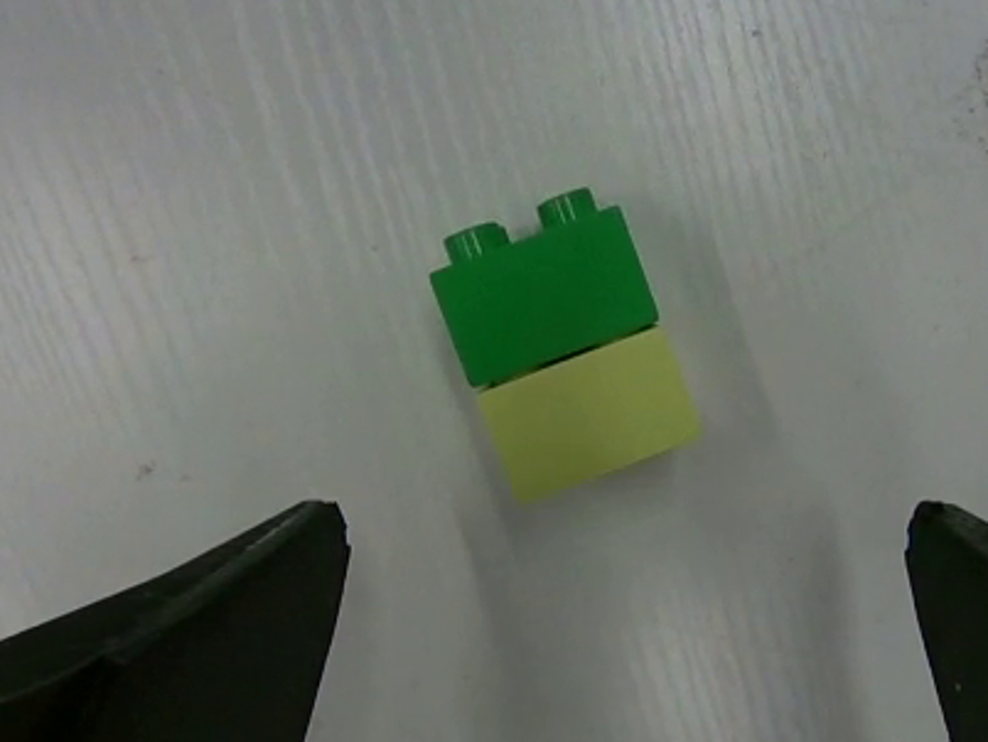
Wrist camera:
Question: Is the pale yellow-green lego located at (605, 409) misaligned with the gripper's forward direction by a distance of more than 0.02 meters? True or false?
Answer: False.

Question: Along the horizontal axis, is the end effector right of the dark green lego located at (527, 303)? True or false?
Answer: True.

